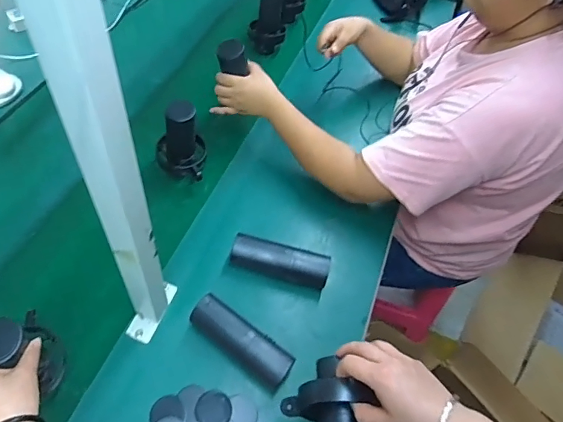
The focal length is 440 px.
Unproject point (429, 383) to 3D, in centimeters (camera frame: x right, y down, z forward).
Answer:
(14.6, 17.1, 46.7)

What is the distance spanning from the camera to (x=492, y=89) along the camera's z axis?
2.131ft

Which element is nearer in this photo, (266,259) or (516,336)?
(266,259)

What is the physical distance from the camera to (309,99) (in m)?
1.04

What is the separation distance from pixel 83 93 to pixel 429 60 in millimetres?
768

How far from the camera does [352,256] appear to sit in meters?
0.81

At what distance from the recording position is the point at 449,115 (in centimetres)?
68.5

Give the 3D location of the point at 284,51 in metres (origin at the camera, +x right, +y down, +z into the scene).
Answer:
(0.006, -0.428, 1.155)

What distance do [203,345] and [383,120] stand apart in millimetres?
599

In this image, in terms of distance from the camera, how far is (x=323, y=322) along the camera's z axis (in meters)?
0.72

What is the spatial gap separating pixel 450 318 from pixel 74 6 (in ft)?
4.97

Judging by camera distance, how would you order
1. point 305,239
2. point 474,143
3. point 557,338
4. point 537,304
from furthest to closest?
1. point 557,338
2. point 537,304
3. point 305,239
4. point 474,143

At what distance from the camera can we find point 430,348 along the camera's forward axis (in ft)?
3.55

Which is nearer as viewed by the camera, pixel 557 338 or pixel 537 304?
pixel 537 304

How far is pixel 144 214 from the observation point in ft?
1.59

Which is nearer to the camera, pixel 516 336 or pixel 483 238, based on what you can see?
pixel 483 238

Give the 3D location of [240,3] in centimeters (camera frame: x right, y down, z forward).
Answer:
(-13.0, -66.3, 135.3)

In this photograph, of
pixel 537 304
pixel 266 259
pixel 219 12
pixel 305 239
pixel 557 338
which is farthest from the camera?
pixel 557 338

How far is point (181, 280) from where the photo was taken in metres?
0.72

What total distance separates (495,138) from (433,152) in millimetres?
86

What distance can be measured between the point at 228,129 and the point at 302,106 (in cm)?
20.0

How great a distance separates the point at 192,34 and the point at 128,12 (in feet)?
0.59

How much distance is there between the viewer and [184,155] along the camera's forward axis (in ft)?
2.71
